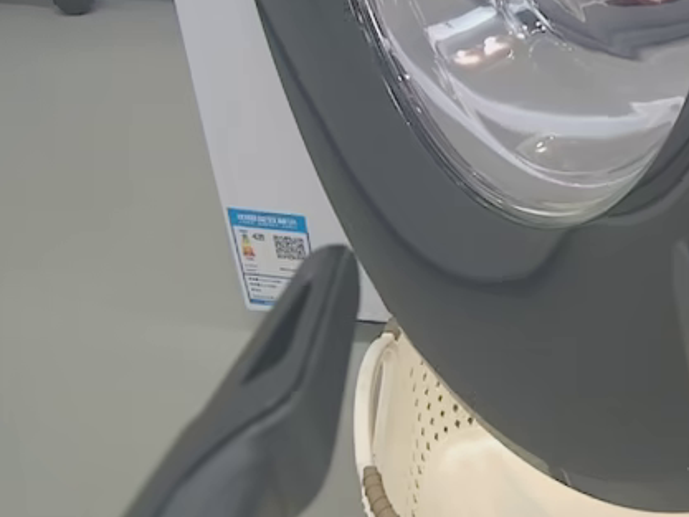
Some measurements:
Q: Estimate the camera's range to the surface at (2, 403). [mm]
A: 726 mm
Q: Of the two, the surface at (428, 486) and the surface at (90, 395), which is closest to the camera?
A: the surface at (428, 486)
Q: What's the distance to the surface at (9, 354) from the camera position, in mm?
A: 771 mm
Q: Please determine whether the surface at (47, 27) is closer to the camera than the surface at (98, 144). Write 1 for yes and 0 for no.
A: 0
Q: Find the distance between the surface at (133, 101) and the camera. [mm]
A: 1102 mm
